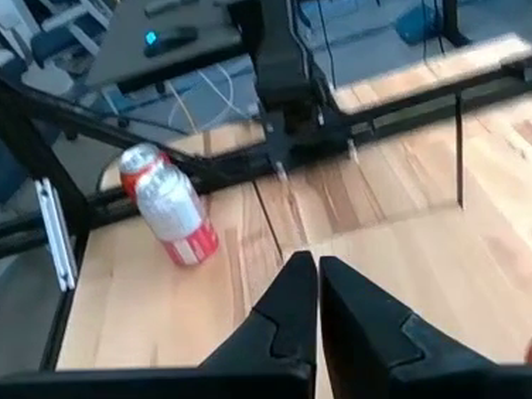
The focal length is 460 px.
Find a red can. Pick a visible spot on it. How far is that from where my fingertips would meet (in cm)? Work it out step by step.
Where the fingertips would meet: pixel (328, 270), depth ~ 10.9 cm
Red can: pixel (169, 204), depth ~ 51.8 cm
Forward = object depth - fingertip depth = 51.8 - 10.9 = 40.9 cm
Right of the fingertips ~ -14.0 cm
Down from the fingertips ~ -0.5 cm
Distance = sqrt(forward**2 + right**2 + down**2) = sqrt(40.9**2 + (-14.0)**2 + (-0.5)**2) = 43.2 cm
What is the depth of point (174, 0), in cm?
130.6
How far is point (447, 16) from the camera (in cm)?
267.0
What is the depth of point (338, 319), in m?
0.083
